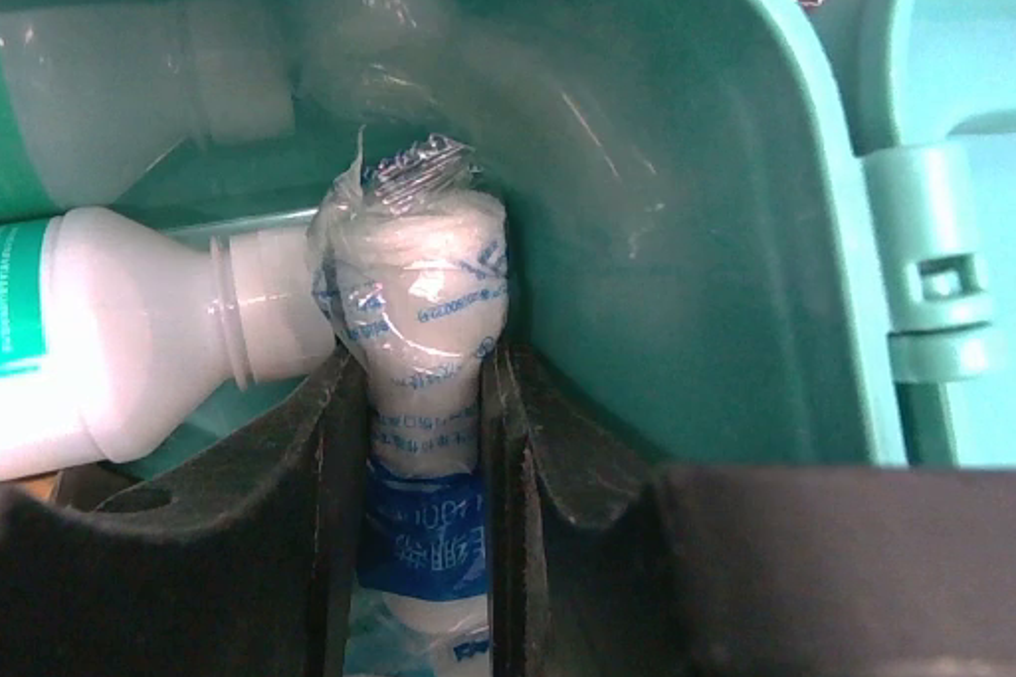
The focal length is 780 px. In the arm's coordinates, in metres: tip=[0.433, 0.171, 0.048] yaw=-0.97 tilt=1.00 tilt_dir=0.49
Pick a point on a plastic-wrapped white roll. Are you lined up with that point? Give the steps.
Plastic-wrapped white roll: pixel (416, 280)
Where the gripper would land if lowered vertically: (428, 354)
Error right in the picture ~ -0.007 m
Error up in the picture ~ 0.012 m
Picture right, in the arm's axes = (cos(yaw), sin(yaw)) = (cos(-0.97), sin(-0.97)) = (0.565, -0.825)
Picture up, in the arm's axes = (-sin(yaw), cos(yaw)) = (0.825, 0.565)
Move = error right * picture right + error up * picture up = -0.007 * (0.565, -0.825) + 0.012 * (0.825, 0.565) = (0.006, 0.013) m
Goal = tip + move = (0.433, 0.171) + (0.006, 0.013) = (0.439, 0.184) m
Distance to move = sqrt(0.006**2 + 0.013**2) = 0.014 m
Lined up (within 0.02 m)? 0.014 < 0.02, so yes
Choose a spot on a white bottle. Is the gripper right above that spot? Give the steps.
White bottle: pixel (14, 359)
Where the gripper would land if lowered vertically: (428, 354)
Error right in the picture ~ -0.066 m
Error up in the picture ~ -0.001 m
Picture right, in the arm's axes = (cos(yaw), sin(yaw)) = (cos(-0.97), sin(-0.97)) = (0.565, -0.825)
Picture up, in the arm's axes = (-sin(yaw), cos(yaw)) = (0.825, 0.565)
Move = error right * picture right + error up * picture up = -0.066 * (0.565, -0.825) + (-0.001) * (0.825, 0.565) = (-0.038, 0.054) m
Goal = tip + move = (0.433, 0.171) + (-0.038, 0.054) = (0.395, 0.225) m
Distance to move = sqrt((-0.038)**2 + 0.054**2) = 0.066 m
Lined up (within 0.02 m)? 0.066 >= 0.02, so no
